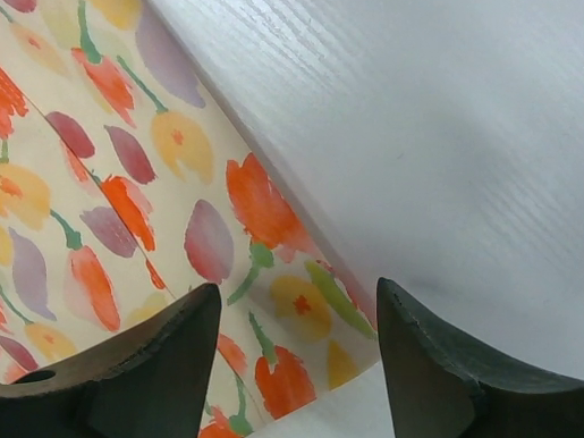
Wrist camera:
Query: Let me know the depth of the skirt at 84,185.
Result: 7.3 inches
Query: Need to know the nearer one: the spot at pixel 453,249 or the spot at pixel 22,192.
Result: the spot at pixel 453,249
Query: So how far away from us is the spot at pixel 311,237 in this picture?
Result: 6.6 inches
Query: Check if the spot at pixel 19,33 is closer to camera than the spot at pixel 205,411. True or false?
Result: true
Query: What distance separates the spot at pixel 254,45 from the camera?
Result: 6.1 inches
Query: From this vantage point, how far off is the spot at pixel 268,210?
Result: 6.7 inches
